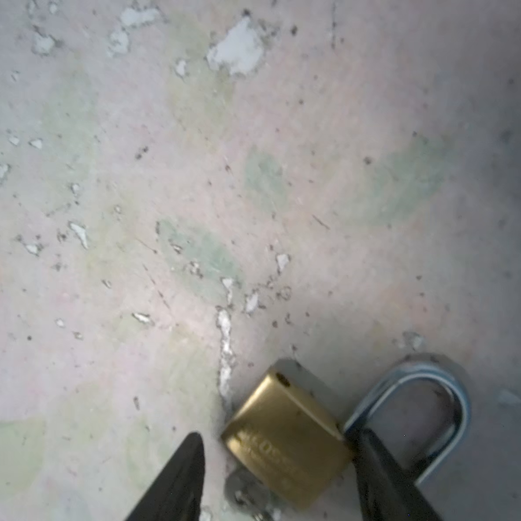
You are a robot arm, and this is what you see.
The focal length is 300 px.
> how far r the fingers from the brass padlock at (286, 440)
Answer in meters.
0.006
